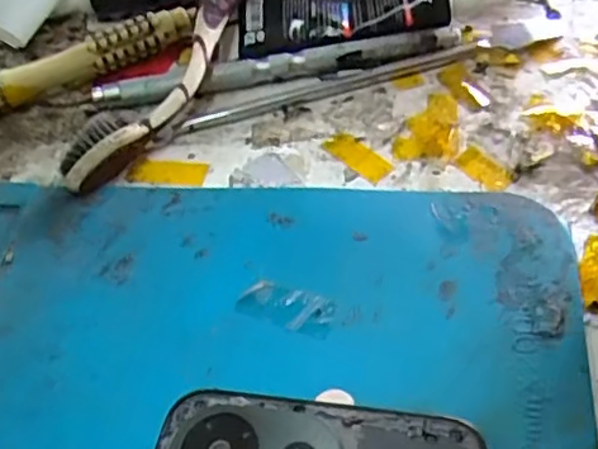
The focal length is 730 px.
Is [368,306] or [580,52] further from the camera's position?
[580,52]

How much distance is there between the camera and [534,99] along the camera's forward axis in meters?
0.24

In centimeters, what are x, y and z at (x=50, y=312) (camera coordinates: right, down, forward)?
(-6.9, 2.5, 20.9)

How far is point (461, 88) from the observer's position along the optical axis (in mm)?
252

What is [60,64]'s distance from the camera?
0.27 meters

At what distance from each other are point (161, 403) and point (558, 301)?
10.6 cm

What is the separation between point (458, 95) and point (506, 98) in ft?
0.05

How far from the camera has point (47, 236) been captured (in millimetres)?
229

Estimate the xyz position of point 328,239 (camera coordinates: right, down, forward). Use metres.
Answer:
(0.009, 0.004, 0.212)

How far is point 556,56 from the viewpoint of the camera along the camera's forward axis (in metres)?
0.26

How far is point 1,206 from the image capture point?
24.0 centimetres

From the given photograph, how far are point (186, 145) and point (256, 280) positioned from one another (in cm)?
6.7

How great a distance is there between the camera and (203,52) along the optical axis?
258 millimetres

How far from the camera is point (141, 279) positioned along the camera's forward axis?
0.699ft

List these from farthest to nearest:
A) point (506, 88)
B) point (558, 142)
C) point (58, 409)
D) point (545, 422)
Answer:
point (506, 88) > point (558, 142) > point (58, 409) > point (545, 422)

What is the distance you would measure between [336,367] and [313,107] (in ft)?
0.34

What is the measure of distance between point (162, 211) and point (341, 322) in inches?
2.78

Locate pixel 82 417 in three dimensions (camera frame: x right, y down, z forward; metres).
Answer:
(-0.054, 0.049, 0.188)

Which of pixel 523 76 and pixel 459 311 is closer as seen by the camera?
pixel 459 311

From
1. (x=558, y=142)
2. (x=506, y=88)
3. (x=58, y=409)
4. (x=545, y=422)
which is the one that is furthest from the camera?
(x=506, y=88)

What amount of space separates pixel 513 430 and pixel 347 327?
0.163 ft

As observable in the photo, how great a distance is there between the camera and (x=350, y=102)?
255 millimetres

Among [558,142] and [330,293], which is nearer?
[330,293]
